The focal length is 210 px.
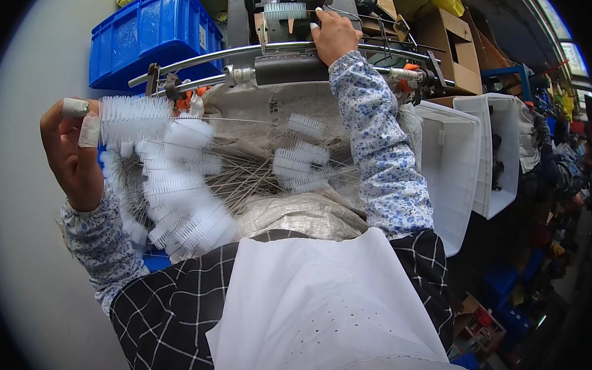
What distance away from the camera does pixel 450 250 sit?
2.395 ft

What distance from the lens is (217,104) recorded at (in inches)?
15.18

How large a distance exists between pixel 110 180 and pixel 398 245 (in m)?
0.828

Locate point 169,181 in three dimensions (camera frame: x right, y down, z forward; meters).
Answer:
(-0.226, -0.007, 0.320)

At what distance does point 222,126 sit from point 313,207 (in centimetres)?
24.8

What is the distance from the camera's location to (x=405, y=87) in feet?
1.259

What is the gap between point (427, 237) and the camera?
20.7cm

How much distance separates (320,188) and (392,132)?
0.204 m

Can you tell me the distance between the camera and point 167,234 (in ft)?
1.065

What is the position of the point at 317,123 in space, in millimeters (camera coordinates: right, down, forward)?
(46, -131, 426)

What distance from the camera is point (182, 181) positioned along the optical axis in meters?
0.327

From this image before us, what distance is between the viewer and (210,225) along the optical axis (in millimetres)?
320

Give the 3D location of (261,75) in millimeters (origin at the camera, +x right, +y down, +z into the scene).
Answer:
(-52, -167, 280)

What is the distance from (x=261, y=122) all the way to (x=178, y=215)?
248 millimetres

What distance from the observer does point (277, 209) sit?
0.375 m

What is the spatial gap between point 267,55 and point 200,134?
169 millimetres

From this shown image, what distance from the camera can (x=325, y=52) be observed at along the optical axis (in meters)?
0.252
